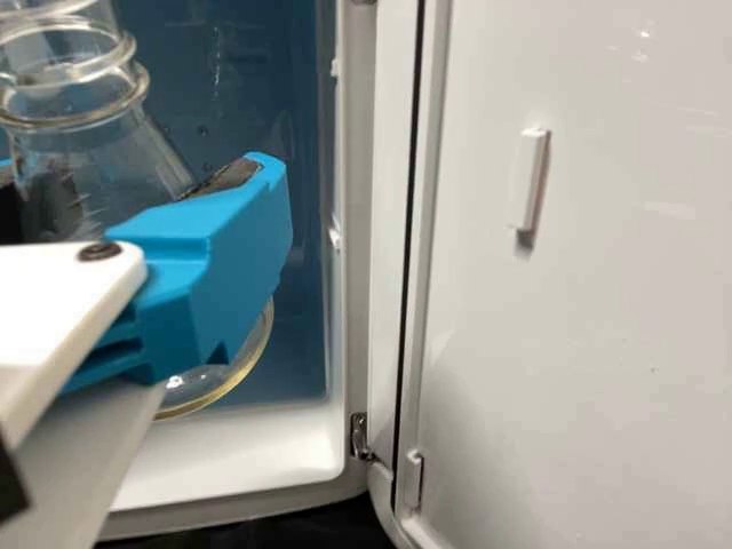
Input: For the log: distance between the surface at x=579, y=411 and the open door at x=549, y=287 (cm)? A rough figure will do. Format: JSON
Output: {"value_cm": 5}
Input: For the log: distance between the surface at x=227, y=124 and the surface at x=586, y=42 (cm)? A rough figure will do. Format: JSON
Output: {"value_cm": 34}
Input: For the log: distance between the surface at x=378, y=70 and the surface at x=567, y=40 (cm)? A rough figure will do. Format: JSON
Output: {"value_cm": 9}
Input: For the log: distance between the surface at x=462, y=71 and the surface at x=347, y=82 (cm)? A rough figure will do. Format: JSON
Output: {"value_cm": 6}
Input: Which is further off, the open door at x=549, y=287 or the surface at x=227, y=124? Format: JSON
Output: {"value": "surface at x=227, y=124"}
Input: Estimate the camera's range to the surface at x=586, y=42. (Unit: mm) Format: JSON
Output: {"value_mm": 145}
